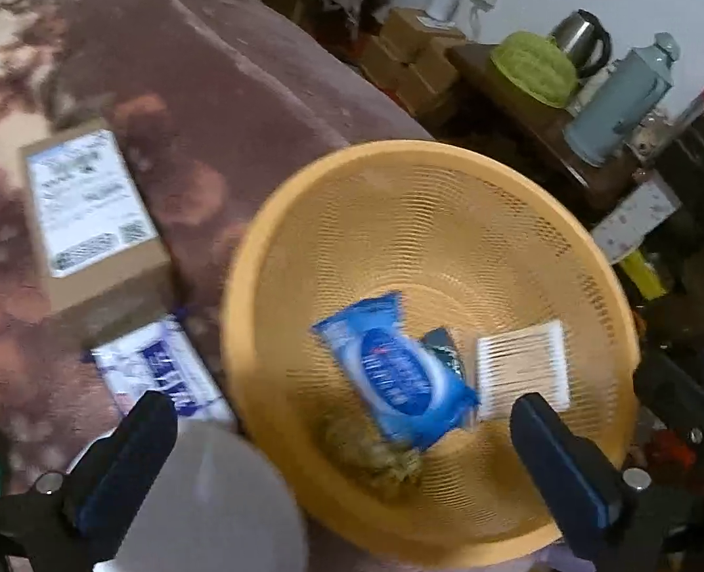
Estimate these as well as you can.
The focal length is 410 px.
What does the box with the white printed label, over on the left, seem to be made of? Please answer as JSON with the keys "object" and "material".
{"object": "box with a white label", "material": "cardboard"}
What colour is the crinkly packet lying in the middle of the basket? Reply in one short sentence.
The packet is mainly blue, with some white.
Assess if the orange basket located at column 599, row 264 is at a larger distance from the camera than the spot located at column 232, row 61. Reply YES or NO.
NO
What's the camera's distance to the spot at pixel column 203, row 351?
283 mm
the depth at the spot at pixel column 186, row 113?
369 mm
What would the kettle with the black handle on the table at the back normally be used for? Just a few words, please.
Boiling water
